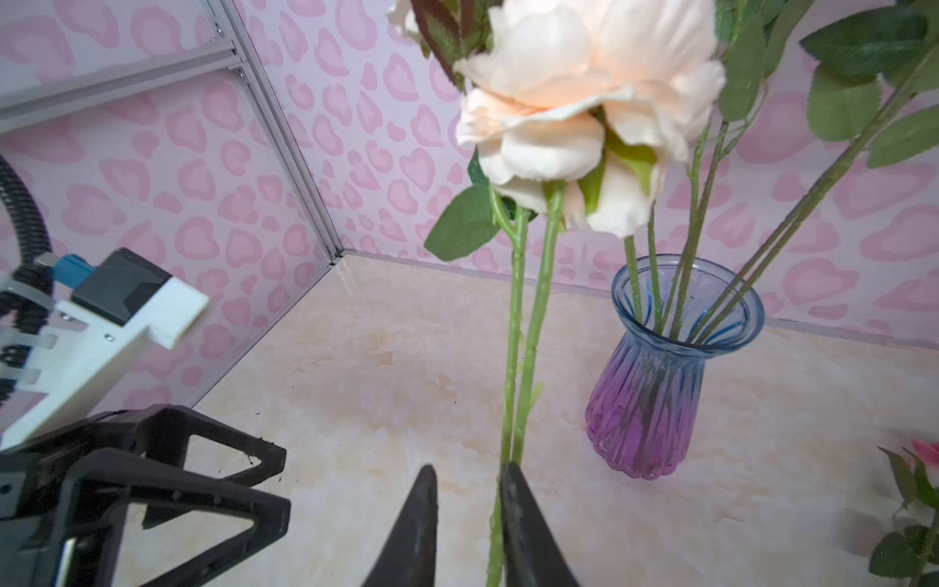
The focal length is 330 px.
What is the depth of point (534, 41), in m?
0.07
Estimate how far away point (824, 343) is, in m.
0.45
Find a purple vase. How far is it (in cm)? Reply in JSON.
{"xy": [647, 392], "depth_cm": 29.9}
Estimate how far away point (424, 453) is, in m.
0.42
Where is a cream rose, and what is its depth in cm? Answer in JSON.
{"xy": [578, 56], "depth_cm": 7.2}
